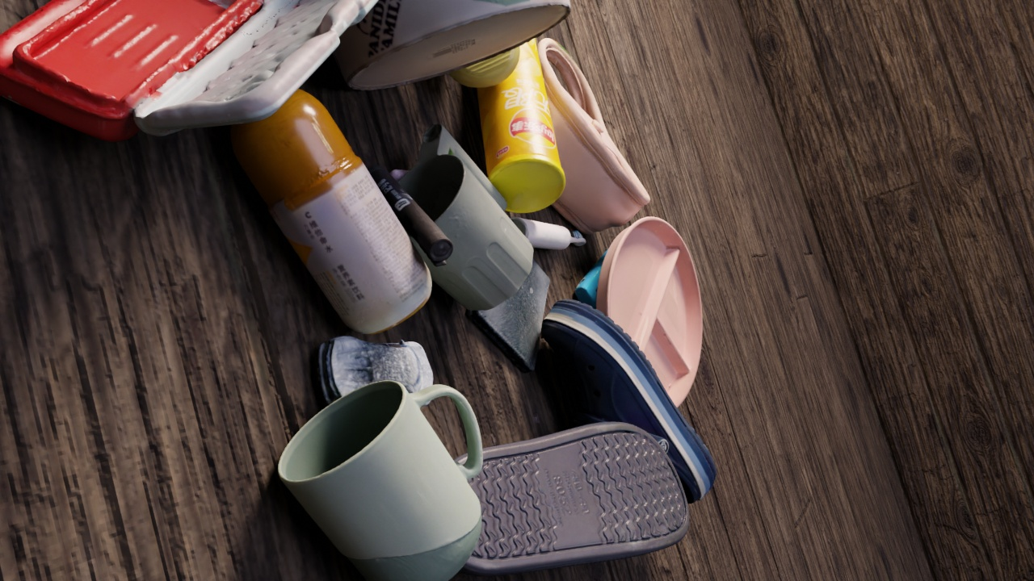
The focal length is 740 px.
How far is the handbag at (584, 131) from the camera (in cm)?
87.5
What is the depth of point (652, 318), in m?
0.846
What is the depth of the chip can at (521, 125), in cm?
72.1
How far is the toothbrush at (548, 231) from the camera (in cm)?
76.9
